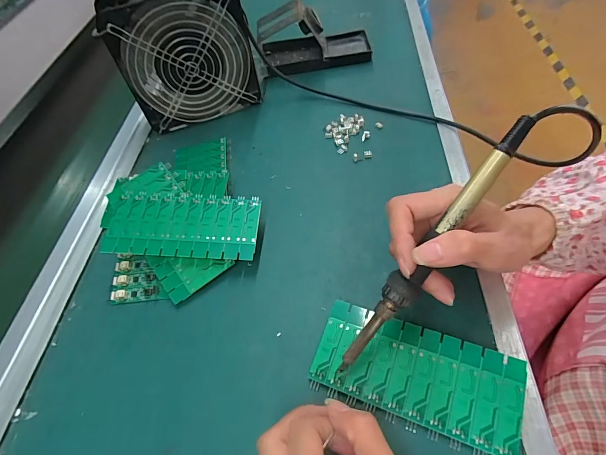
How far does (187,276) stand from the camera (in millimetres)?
317

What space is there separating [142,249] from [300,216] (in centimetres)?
15.1

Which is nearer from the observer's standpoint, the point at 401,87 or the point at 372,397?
the point at 372,397

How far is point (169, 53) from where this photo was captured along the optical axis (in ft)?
1.298

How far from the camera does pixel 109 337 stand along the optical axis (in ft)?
0.994

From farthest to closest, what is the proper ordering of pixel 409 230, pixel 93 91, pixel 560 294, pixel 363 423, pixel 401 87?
pixel 93 91, pixel 401 87, pixel 560 294, pixel 409 230, pixel 363 423

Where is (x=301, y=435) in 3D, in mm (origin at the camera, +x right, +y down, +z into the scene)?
(-1, 116, 195)

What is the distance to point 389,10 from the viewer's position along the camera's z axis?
1.983 feet

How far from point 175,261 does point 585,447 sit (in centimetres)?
40.4

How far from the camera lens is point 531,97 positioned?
1.615 metres

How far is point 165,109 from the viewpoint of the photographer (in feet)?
1.454

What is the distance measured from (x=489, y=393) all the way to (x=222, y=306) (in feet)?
0.695

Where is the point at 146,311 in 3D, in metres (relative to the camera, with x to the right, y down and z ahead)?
(-0.139, 0.075, 0.313)

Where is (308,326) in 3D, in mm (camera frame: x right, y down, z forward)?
(4, 81, 288)

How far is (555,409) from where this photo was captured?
326 millimetres

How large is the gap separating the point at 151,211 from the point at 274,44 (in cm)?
35.9

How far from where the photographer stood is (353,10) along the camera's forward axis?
607mm

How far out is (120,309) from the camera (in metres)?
0.318

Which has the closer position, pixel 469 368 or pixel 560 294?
pixel 469 368

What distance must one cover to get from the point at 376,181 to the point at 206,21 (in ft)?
0.834

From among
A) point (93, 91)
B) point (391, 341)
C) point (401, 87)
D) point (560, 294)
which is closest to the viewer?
point (391, 341)

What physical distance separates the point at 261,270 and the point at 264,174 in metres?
0.126

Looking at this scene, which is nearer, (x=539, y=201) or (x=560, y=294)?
(x=539, y=201)
